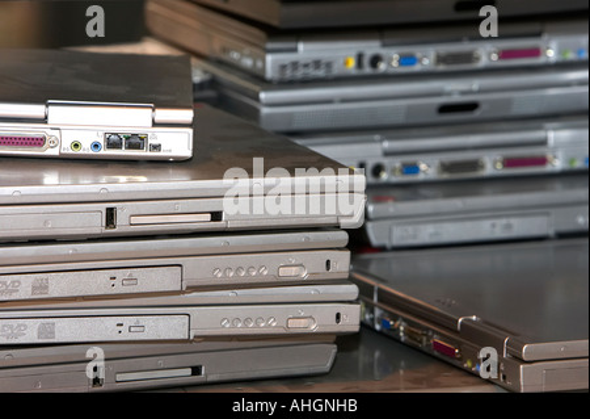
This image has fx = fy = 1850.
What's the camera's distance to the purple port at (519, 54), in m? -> about 1.70 metres
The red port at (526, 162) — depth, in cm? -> about 170 centimetres
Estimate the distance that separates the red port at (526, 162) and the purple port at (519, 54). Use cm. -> about 10 centimetres
